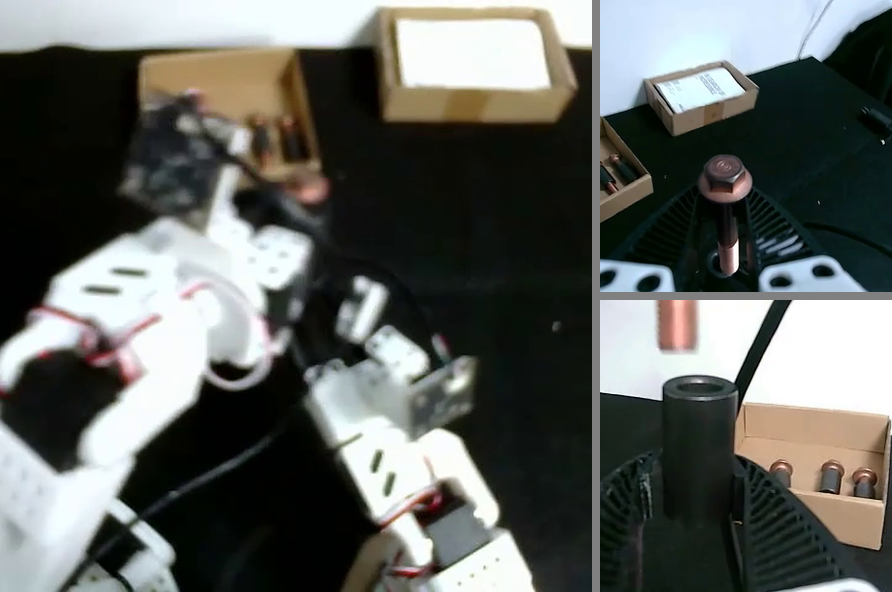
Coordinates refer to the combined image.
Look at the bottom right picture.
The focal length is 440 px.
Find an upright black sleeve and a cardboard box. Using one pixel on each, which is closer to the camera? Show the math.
Upright black sleeve: pixel (700, 416), depth ≈ 11.8 cm
Cardboard box: pixel (854, 521), depth ≈ 33.3 cm
Depths: 11.8 < 33.3
Answer: upright black sleeve
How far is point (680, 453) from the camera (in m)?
0.12
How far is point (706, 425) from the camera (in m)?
0.12
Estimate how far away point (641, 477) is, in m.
0.12
